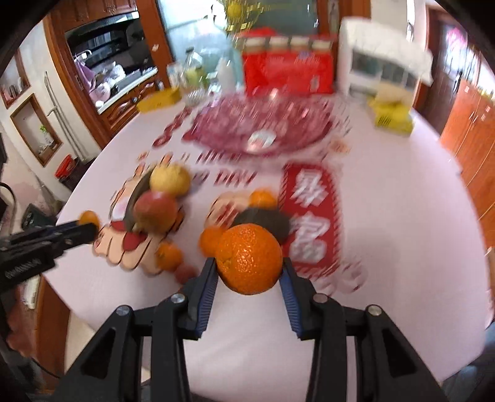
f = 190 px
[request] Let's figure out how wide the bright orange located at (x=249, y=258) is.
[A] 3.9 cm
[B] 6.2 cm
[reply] A
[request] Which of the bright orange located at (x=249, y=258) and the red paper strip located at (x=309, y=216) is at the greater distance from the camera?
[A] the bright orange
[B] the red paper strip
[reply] B
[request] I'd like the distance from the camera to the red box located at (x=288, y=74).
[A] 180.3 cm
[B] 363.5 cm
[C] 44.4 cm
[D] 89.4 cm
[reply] C
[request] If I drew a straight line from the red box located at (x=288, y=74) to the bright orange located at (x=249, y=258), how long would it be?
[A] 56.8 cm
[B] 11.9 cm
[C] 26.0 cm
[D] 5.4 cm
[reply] A
